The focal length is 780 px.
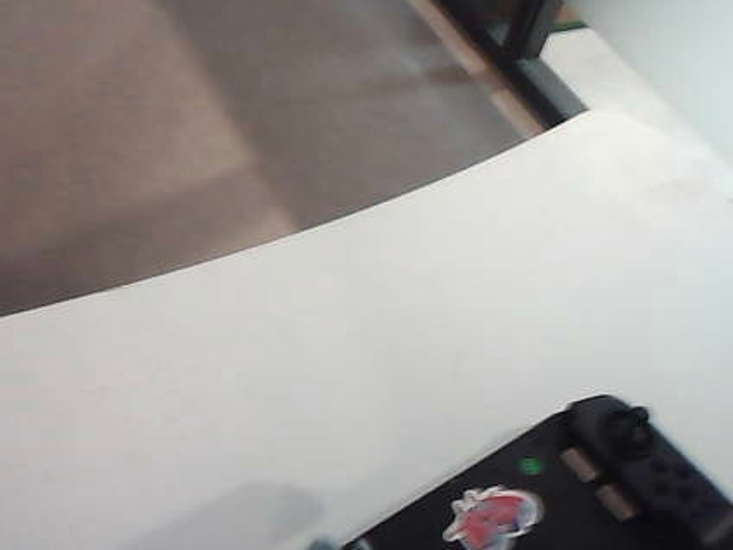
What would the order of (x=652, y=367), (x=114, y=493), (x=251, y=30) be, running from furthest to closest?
(x=251, y=30) > (x=652, y=367) > (x=114, y=493)

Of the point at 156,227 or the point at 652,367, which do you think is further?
the point at 156,227

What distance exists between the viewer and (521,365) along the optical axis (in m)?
0.478

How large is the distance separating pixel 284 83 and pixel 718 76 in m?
0.912

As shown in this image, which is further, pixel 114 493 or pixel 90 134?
pixel 90 134

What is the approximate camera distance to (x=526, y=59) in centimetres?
190.9

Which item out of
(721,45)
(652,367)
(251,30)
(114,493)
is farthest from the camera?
(251,30)

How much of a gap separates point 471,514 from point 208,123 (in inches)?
54.92

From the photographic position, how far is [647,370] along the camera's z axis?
1.616 ft

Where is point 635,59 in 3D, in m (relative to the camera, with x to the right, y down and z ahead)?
(0.540, -0.433, 1.546)

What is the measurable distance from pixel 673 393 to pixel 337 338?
0.702ft

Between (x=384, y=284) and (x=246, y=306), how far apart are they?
0.088 meters

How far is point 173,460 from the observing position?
1.322 feet

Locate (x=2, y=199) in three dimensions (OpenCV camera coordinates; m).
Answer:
(-0.642, -0.134, 1.439)

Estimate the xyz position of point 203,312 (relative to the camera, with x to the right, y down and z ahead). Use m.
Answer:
(-0.094, 0.021, 0.460)

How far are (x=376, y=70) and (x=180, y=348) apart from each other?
153.2 cm

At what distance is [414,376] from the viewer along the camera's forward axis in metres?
0.459

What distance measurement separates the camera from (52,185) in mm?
1480

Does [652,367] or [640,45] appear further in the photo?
[640,45]

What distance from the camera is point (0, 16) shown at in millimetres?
1734

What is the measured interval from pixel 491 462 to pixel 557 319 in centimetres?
13.5

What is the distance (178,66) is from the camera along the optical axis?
68.84 inches

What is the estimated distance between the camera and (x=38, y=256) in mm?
1380
